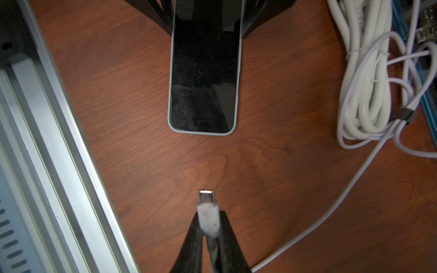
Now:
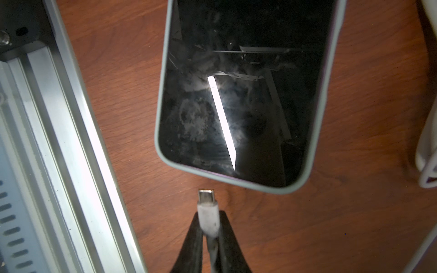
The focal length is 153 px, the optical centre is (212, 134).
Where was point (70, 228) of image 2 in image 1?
[57, 216]
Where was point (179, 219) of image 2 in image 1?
[155, 197]
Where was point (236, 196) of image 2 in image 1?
[202, 172]
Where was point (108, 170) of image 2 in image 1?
[90, 160]
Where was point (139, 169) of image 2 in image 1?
[117, 156]
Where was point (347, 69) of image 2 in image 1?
[282, 62]
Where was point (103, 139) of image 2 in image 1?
[84, 133]
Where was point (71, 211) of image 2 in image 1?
[57, 200]
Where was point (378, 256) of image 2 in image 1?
[322, 209]
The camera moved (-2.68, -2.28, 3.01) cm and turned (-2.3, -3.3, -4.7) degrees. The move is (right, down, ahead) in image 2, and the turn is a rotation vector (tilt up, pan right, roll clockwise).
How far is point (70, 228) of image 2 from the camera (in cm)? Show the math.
Match in image 1: (57, 216)
Lens distortion: small, but non-square pixels can throw off triangulation
Depth by eye ≈ 14.8 cm
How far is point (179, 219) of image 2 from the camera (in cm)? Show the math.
Match in image 1: (155, 197)
Lens distortion: small, but non-square pixels can throw off triangulation
Depth by eye ≈ 14.7 cm
